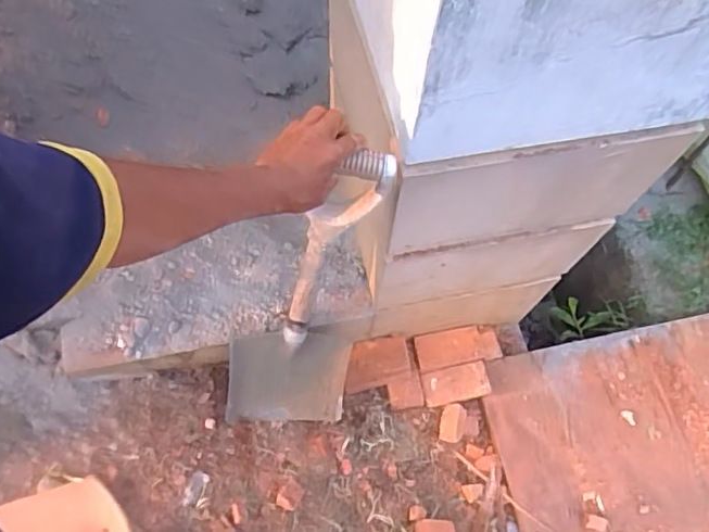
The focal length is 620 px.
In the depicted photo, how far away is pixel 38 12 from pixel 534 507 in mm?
1365

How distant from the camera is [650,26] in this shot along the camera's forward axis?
54.5cm

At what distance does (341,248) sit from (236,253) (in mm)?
210

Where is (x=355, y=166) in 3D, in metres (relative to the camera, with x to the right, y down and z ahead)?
(0.001, -0.105, 0.650)

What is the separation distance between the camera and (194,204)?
1.580 feet

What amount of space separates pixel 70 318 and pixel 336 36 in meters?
0.687

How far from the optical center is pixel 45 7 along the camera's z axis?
104.3cm

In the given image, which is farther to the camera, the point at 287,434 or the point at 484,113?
the point at 287,434

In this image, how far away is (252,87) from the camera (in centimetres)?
126.3

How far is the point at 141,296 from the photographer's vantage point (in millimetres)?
1158

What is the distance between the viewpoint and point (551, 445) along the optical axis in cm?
139.4

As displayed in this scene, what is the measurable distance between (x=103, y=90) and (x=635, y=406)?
131.2 cm

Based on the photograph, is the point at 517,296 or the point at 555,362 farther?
the point at 555,362

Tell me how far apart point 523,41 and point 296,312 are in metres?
0.573

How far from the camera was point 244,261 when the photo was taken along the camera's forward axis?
1.214 m

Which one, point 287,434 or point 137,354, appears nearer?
point 137,354

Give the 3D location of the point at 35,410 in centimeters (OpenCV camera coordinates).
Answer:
(-60.5, 27.5, 117.8)

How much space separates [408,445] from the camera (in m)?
1.383

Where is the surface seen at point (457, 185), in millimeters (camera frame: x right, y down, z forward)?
(130, -102, 773)

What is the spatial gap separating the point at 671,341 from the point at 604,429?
274 mm

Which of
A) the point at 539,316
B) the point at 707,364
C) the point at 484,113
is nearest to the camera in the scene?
the point at 484,113

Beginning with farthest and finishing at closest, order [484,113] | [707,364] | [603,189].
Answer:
[707,364] > [603,189] > [484,113]

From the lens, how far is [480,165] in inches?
28.80
